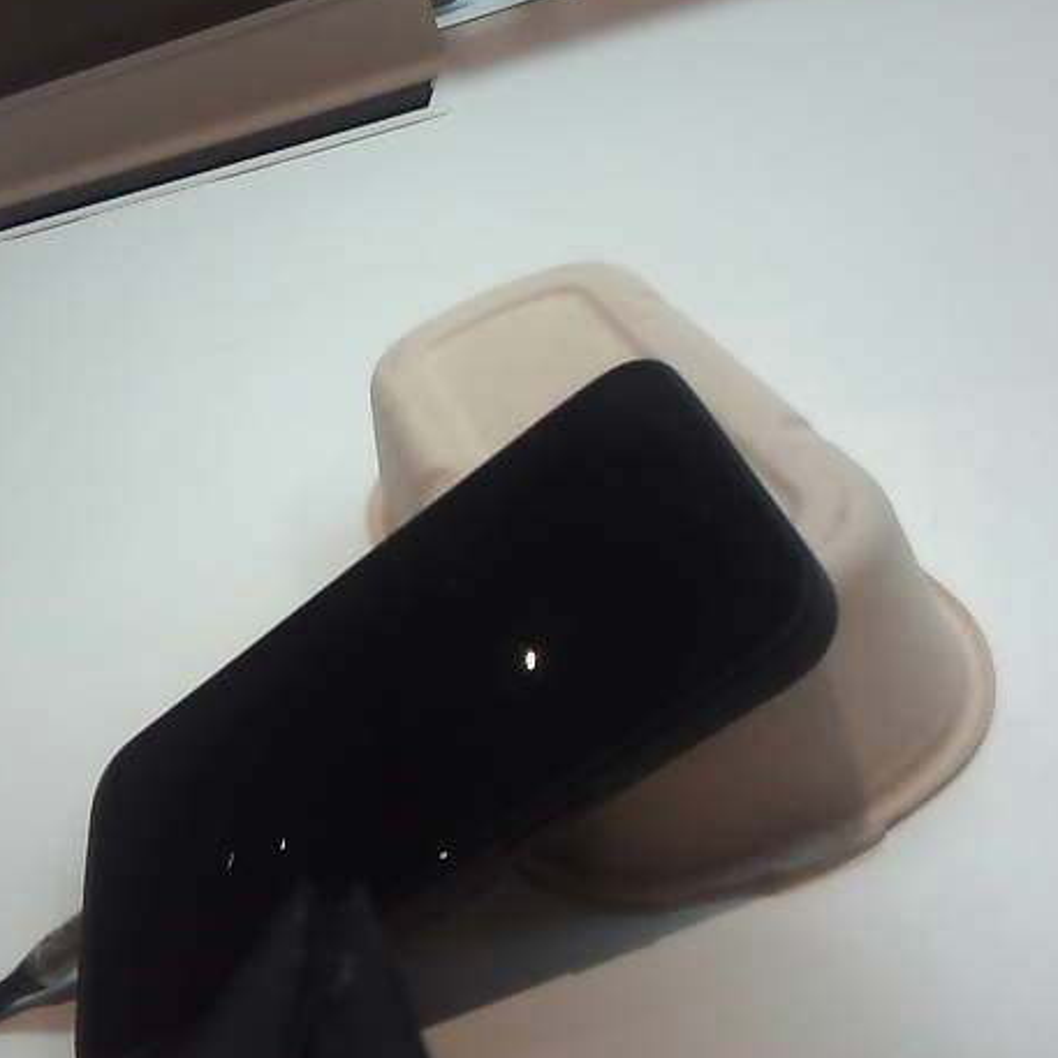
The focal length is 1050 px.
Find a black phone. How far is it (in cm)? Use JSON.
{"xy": [607, 593], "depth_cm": 18.1}
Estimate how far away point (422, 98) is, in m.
0.62
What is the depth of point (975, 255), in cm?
33.2
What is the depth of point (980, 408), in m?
0.28
